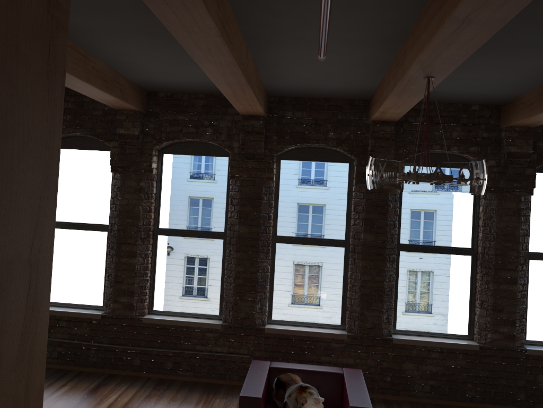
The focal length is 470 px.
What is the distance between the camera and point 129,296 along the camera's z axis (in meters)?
5.63

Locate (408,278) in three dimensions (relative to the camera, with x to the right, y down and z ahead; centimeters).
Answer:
(161, 113, 553)

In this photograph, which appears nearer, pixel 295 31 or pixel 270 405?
pixel 295 31

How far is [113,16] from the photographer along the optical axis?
323cm

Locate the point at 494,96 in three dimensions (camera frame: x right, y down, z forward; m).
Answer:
(2.33, -0.89, 4.91)

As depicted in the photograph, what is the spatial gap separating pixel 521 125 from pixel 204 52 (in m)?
3.70

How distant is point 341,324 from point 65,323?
10.9ft

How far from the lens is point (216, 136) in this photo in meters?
5.56

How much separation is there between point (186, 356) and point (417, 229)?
311 cm

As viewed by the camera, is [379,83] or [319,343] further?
[319,343]

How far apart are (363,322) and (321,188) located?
1.61 meters

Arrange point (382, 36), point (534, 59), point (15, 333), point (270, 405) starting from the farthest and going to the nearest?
point (270, 405), point (534, 59), point (382, 36), point (15, 333)

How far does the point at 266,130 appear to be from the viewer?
18.1 feet

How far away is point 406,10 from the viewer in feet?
9.32

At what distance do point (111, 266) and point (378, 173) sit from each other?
12.6 feet

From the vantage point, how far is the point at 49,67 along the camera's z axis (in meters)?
0.99

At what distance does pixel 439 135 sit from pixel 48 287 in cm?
499

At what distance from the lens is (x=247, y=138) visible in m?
5.36

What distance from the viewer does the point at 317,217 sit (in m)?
5.67

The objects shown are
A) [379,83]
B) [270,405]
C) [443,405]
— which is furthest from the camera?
[443,405]

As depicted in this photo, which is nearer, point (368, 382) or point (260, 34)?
point (260, 34)

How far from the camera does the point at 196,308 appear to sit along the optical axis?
573 cm

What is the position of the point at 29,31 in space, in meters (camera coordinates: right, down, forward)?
(-0.47, -0.29, 0.92)
